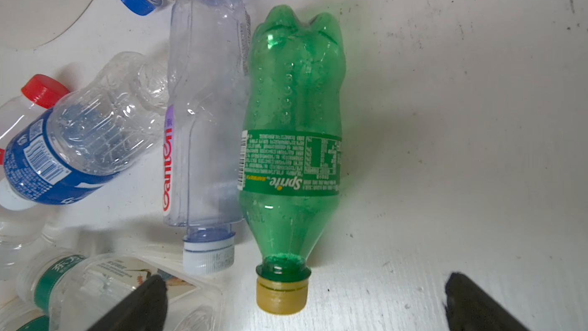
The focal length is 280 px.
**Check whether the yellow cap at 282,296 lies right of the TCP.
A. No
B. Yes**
A.

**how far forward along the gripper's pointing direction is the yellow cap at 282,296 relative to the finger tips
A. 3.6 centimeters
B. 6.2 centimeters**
A.

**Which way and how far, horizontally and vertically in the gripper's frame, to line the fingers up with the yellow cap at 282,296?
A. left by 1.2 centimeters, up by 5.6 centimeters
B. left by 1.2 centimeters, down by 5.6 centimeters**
B.

